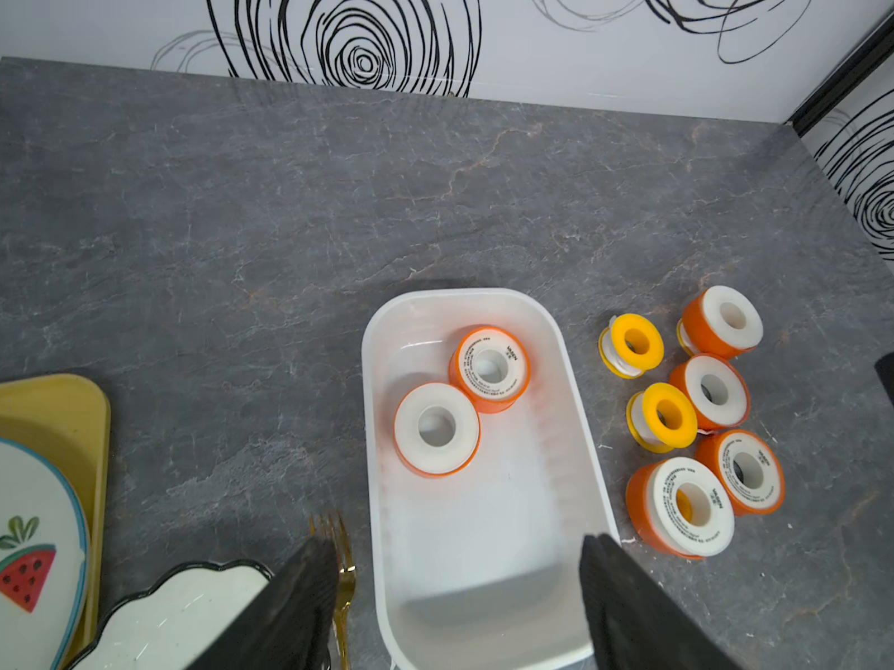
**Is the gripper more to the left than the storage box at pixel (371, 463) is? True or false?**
false

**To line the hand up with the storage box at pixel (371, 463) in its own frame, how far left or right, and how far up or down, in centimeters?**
5.7 left / 9.2 down

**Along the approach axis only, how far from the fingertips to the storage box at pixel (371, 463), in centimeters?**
12.3

